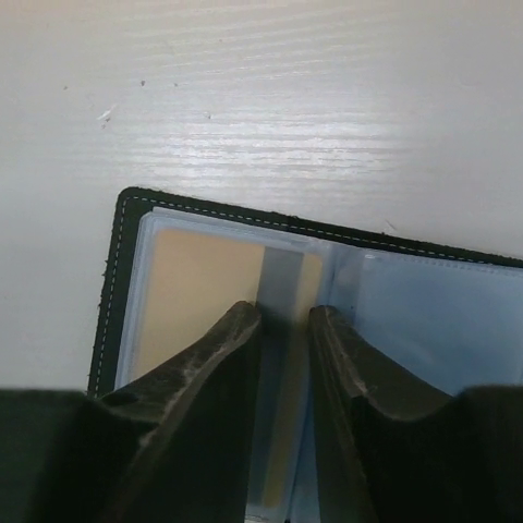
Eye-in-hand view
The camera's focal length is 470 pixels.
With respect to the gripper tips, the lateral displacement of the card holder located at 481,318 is 6.1 cm right.
